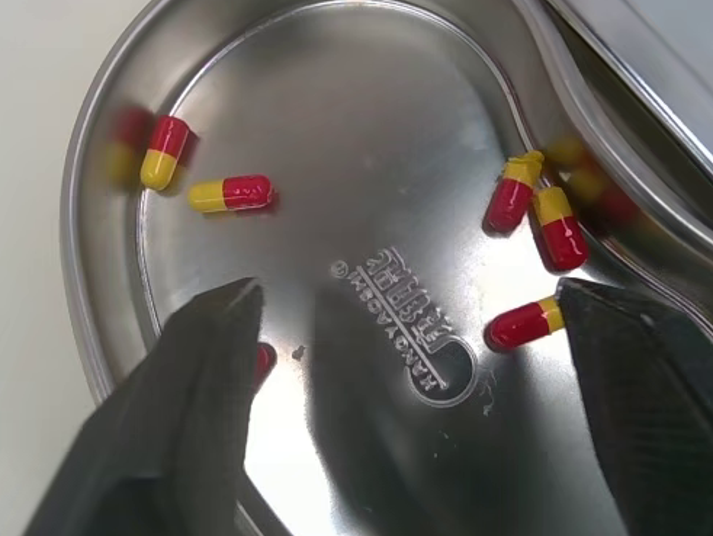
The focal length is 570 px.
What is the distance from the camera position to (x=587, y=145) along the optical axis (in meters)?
0.112

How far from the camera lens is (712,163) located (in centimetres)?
11.2

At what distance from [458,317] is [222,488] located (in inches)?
2.69

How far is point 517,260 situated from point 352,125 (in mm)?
53

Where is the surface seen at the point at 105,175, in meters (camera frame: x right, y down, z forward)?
(-0.057, -0.021, 0.130)

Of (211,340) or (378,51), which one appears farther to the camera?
(378,51)

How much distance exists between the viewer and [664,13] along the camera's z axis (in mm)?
140

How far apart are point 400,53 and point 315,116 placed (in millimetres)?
27

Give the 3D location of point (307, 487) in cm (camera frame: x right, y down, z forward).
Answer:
(-1.0, 4.7, 12.4)

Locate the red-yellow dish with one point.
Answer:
(334,82)

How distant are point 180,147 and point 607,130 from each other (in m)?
0.096

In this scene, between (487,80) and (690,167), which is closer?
(690,167)

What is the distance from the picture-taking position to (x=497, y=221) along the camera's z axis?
0.424ft

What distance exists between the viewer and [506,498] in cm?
11.9

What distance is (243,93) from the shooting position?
144 millimetres

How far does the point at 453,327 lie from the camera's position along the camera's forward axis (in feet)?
0.424

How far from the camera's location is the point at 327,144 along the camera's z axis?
144mm

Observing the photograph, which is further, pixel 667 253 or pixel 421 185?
pixel 421 185
